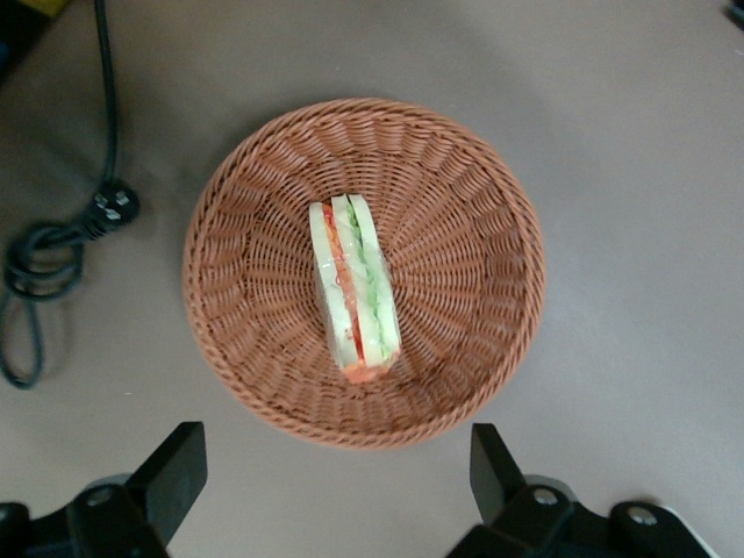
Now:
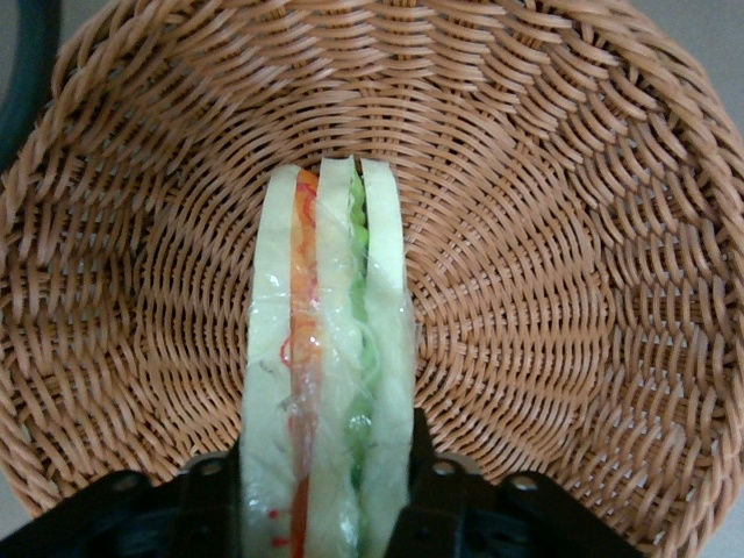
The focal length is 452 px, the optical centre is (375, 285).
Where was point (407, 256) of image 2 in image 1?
[378, 236]
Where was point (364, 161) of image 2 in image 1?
[350, 196]
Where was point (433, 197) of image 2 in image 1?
[386, 207]
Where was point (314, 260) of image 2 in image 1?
[339, 243]
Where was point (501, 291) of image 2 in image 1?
[425, 247]
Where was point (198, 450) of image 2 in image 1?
[286, 350]
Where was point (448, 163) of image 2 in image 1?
[391, 190]
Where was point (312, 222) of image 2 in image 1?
[334, 227]
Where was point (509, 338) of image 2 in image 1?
[433, 269]
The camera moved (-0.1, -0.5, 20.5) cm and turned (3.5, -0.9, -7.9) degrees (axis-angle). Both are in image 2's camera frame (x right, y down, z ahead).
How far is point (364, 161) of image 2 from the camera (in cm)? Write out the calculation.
Same point in image 1: (350, 196)
Lens distortion: small
Corrected for the turn = (350, 196) rotated by (-3.5, 0.9, 7.9) degrees = (368, 222)
Disparity in y = 222 − 161 = 61 px
Pixels from centre = 222 − 285 = -63 px
Depth = (focal length × move down − pixels from centre × move ahead) ÷ disparity = (452 × (-0.5) − (-63) × 20.5) ÷ 61 = (-226 − (-1291.5)) ÷ 61 = 1065.5 ÷ 61 = 17.5 cm
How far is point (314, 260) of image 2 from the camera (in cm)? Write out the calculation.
Same point in image 1: (339, 243)
Lens distortion: small
Corrected for the turn = (339, 243) rotated by (-3.5, 0.9, 7.9) degrees = (350, 267)
Disparity in x = 350 − 314 = 36 px
Pixels from centre = 350 − 375 = -25 px
Depth = (focal length × move right − pixels from centre × move ahead) ÷ disparity = (452 × (-0.1) − (-25) × 20.5) ÷ 36 = (-45.2 − (-512.5)) ÷ 36 = 467.3 ÷ 36 = 13.0 cm
